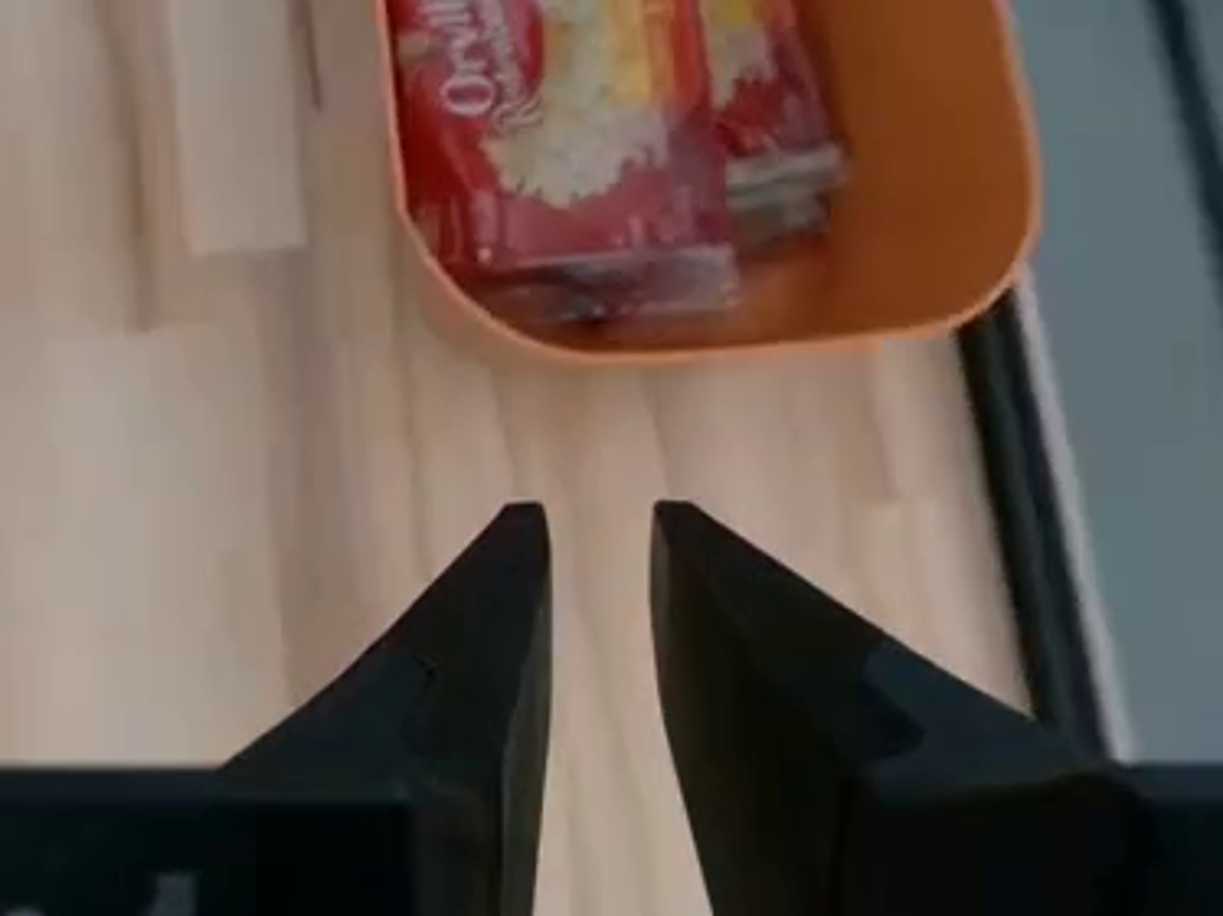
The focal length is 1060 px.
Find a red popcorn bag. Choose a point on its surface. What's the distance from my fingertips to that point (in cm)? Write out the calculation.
Where the fingertips would meet: at (611, 540), depth ≈ 10.9 cm
Red popcorn bag: at (564, 158), depth ≈ 34.5 cm
Forward = object depth − fingertip depth = 34.5 − 10.9 = 23.6 cm
Right of the fingertips ≈ 0.7 cm
Down from the fingertips ≈ -8.4 cm
Straight-line distance = √(forward² + right² + down²) = √(23.6² + 0.7² + (-8.4)²) = 25.1 cm
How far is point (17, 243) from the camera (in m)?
0.36
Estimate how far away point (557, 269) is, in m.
0.34
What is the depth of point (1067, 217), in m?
1.48
